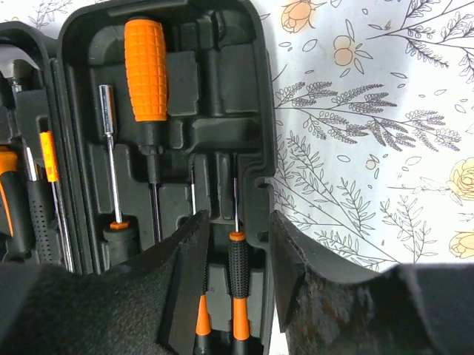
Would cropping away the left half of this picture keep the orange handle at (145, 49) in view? no
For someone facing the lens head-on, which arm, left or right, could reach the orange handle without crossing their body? right
